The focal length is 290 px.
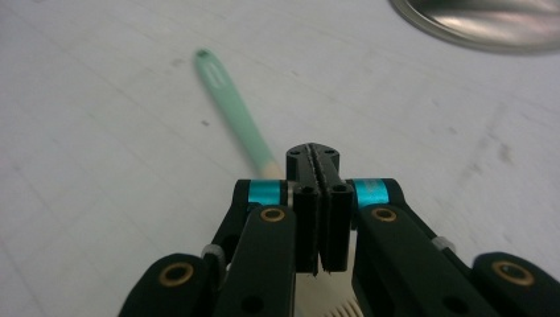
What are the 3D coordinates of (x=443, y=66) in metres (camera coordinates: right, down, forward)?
(0.097, -0.054, 0.170)

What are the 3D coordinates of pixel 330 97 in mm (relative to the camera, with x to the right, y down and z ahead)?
(29, -35, 165)

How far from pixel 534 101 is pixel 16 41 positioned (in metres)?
0.362

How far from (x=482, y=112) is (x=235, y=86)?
0.138 m

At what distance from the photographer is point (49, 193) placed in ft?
0.491

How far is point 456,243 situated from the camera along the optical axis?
11.7cm

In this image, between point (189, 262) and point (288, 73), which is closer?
point (189, 262)

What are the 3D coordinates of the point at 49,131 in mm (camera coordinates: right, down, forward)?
(-140, -16, 174)

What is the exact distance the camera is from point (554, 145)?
136mm

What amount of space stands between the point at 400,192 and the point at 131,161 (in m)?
0.137

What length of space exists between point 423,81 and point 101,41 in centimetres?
23.1

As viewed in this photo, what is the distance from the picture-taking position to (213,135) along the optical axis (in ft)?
0.522

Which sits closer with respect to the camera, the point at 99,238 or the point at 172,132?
the point at 99,238

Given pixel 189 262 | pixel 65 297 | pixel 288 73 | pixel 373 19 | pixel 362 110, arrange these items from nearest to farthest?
1. pixel 189 262
2. pixel 65 297
3. pixel 362 110
4. pixel 288 73
5. pixel 373 19

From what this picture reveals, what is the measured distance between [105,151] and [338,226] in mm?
144

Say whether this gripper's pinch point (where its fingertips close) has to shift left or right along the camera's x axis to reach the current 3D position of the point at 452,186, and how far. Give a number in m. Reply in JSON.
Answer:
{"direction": "right", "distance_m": 0.070}

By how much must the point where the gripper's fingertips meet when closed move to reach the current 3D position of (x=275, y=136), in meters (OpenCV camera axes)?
(-0.011, -0.018, 0.042)

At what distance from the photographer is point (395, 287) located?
2.10 inches

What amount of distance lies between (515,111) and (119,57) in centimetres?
25.0

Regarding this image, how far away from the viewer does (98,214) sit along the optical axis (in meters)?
0.140

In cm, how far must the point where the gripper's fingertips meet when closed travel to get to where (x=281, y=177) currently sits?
2.9

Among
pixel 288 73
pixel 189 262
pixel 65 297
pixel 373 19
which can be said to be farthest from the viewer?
pixel 373 19

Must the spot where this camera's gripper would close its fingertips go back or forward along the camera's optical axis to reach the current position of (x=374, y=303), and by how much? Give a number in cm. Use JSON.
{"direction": "back", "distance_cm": 4.7}

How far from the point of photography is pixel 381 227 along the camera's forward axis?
0.212 ft

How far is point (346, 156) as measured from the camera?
144mm

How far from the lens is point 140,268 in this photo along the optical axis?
124mm

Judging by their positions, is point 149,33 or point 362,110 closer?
point 362,110
